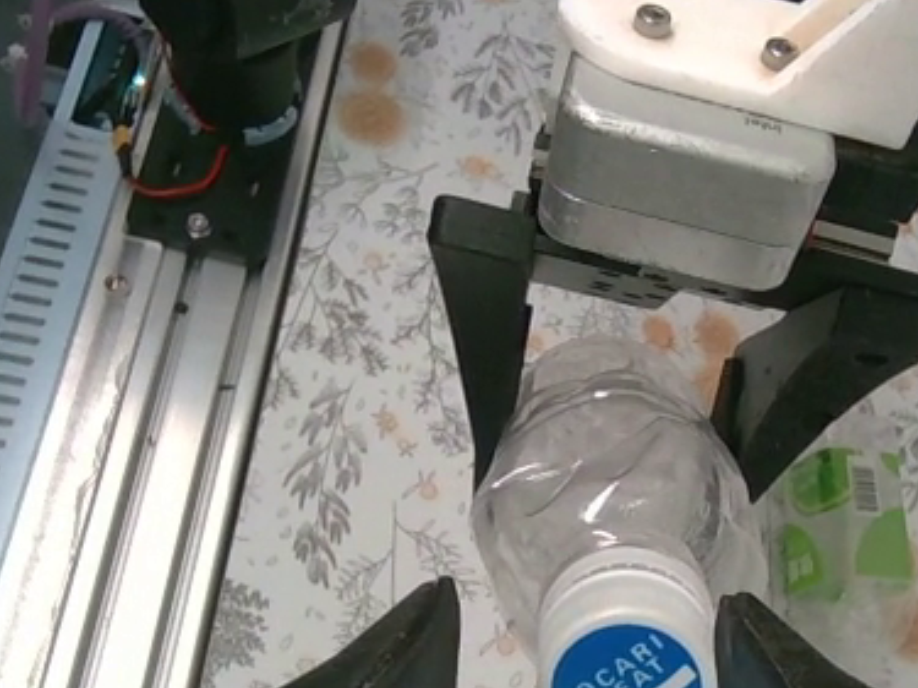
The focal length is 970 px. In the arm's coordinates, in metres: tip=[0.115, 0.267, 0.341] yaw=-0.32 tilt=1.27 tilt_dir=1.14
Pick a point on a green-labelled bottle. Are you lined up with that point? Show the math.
Green-labelled bottle: at (838, 547)
Spot straight below the gripper: (578, 617)
Offset right in the image: about 0.230 m
Offset up in the image: about 0.120 m
Image right, in the arm's axes = (cos(yaw), sin(yaw)) = (cos(-0.32), sin(-0.32)) = (0.949, -0.315)
Image up, in the arm's axes = (-sin(yaw), cos(yaw)) = (0.315, 0.949)
Move = offset right * image right + offset up * image up = 0.230 * (0.949, -0.315) + 0.120 * (0.315, 0.949) = (0.256, 0.041) m
Target = tip + move = (0.115, 0.267) + (0.256, 0.041) = (0.371, 0.308) m
Length of the move = sqrt(0.256^2 + 0.041^2) = 0.259 m
Lined up (within 0.02 m)? 0.259 >= 0.02, so no
